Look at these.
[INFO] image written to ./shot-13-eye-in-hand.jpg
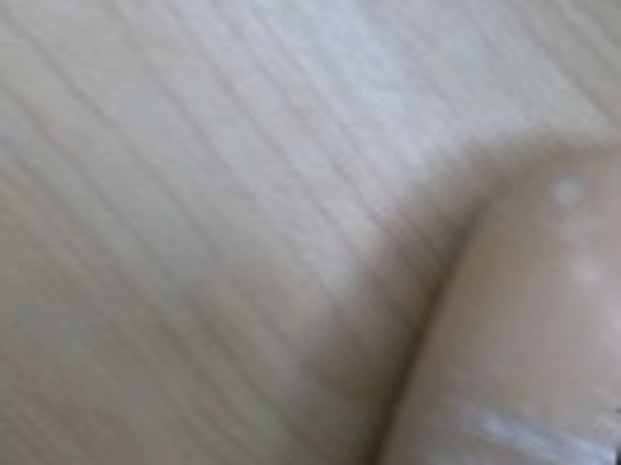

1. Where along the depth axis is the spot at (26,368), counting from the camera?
13.2 centimetres
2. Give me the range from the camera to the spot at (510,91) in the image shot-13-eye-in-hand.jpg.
14.9 centimetres
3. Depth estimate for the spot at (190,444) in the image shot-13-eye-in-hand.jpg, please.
14.1 centimetres
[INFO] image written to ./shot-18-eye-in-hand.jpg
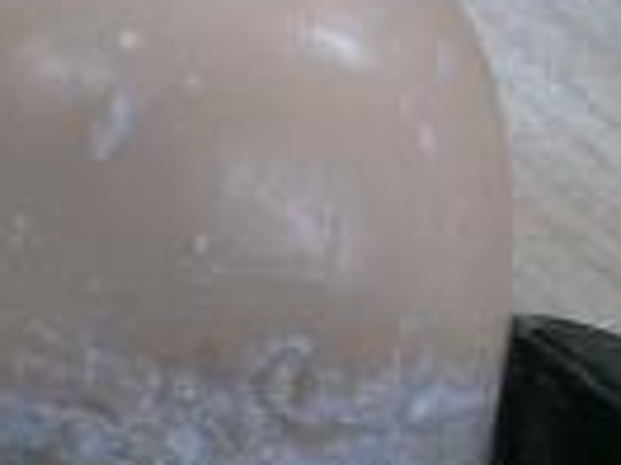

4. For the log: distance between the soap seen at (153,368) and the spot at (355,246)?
1.6 centimetres
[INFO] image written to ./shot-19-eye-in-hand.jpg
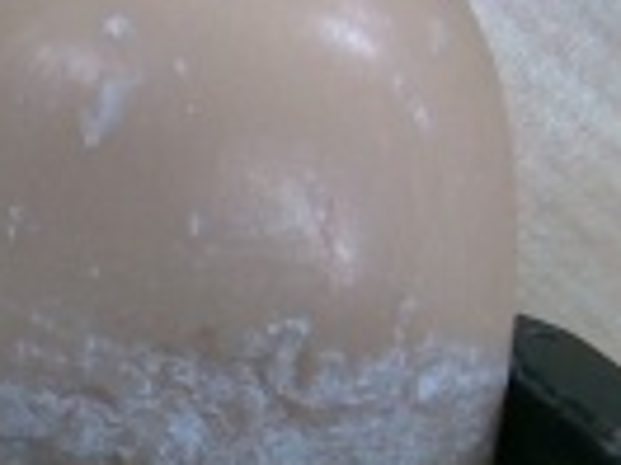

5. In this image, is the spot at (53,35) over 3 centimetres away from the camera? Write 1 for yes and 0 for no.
1
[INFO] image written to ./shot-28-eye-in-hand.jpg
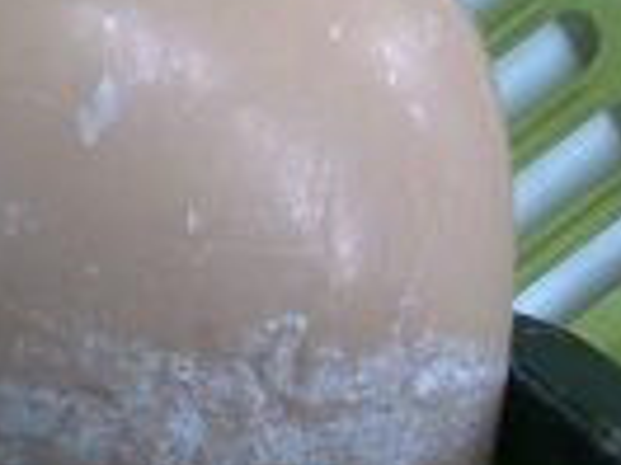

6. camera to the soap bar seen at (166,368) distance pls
7.0 centimetres
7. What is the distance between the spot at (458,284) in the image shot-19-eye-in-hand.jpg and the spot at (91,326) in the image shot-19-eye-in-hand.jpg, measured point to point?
2.7 centimetres
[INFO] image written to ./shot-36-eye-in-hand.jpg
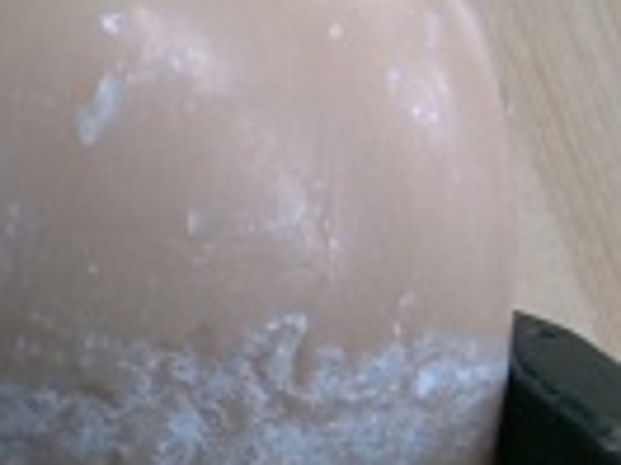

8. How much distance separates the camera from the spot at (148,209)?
6.7 centimetres
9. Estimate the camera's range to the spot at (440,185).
7.7 centimetres
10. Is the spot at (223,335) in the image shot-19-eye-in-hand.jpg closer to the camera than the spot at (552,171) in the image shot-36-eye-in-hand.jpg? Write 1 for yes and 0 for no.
1
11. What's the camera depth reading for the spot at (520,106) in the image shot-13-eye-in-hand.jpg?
14.9 centimetres
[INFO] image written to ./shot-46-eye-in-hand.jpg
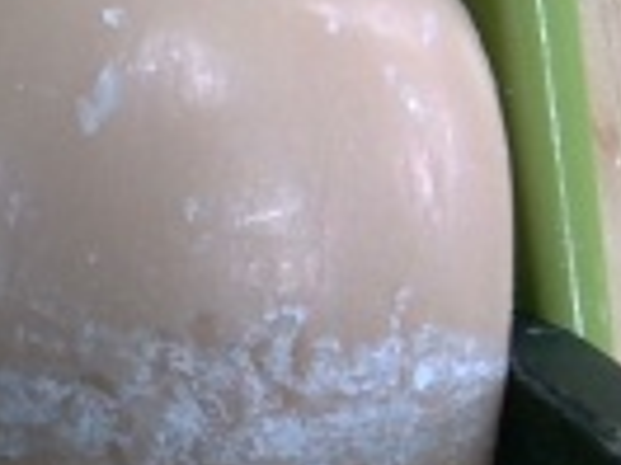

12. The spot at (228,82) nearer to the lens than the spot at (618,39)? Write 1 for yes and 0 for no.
1
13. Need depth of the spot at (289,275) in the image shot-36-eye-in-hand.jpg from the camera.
7.1 centimetres
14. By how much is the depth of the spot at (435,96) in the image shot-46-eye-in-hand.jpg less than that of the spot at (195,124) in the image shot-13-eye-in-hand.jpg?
5.8 centimetres
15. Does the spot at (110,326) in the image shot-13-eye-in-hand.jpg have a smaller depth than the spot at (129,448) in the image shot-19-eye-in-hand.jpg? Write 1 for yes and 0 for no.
0
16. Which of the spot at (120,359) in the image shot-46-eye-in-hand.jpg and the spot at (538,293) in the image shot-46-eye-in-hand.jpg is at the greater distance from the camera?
the spot at (538,293) in the image shot-46-eye-in-hand.jpg
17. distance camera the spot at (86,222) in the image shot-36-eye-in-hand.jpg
6.7 centimetres
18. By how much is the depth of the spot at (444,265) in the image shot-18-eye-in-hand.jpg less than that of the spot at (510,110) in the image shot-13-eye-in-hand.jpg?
7.0 centimetres
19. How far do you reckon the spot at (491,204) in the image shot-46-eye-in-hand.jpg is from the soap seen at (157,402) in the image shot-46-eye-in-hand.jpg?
3.2 centimetres
